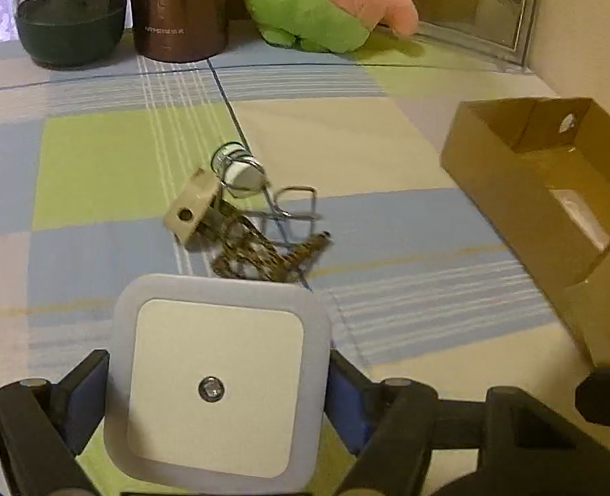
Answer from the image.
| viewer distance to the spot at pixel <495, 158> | 36.1 cm |
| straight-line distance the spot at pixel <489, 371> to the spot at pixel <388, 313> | 7.7 cm |
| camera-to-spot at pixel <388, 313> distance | 31.4 cm |
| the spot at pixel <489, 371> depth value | 29.4 cm |
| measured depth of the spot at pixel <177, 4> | 45.8 cm |
